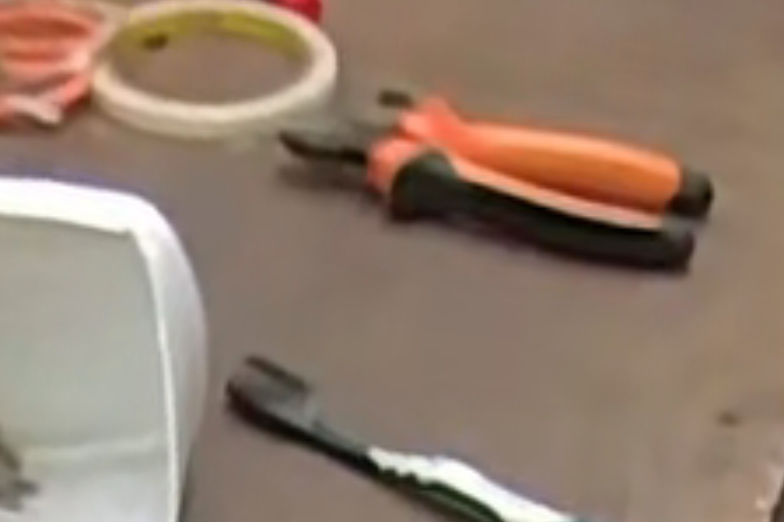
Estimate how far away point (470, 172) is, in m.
0.79
